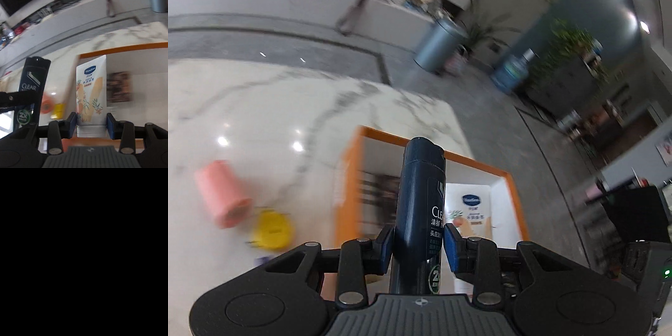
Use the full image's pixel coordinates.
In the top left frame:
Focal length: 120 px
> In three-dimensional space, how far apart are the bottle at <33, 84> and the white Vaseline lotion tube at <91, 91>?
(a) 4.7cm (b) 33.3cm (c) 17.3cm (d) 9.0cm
d
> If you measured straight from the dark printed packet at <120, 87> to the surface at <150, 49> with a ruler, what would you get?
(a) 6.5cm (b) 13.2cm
b
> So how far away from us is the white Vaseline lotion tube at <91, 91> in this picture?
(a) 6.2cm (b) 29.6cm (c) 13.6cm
c
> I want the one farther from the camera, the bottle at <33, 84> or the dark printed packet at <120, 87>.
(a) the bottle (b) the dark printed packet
b
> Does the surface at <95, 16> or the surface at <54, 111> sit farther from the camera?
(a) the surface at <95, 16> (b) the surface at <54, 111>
a
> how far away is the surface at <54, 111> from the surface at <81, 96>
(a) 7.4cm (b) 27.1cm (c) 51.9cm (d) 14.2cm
b
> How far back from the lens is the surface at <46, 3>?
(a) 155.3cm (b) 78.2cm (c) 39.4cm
a
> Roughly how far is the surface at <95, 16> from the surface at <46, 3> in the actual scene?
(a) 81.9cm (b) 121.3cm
a
